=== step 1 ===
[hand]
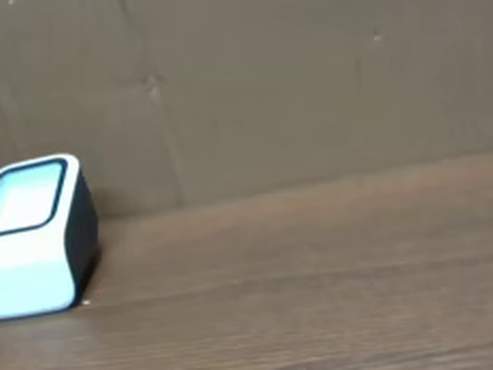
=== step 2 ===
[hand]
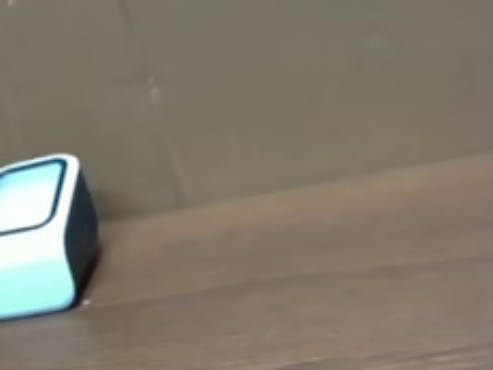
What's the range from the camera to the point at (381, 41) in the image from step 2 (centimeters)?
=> 58.2
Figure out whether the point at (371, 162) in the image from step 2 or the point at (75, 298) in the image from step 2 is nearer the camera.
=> point at (75, 298) in the image from step 2
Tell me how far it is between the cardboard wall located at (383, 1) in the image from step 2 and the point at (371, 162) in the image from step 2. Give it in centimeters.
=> 13.6
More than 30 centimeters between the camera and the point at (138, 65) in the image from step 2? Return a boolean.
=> true
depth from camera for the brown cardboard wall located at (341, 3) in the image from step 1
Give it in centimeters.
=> 57.2
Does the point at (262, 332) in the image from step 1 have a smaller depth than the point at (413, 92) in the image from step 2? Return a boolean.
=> true
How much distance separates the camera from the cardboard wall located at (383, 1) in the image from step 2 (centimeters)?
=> 56.9
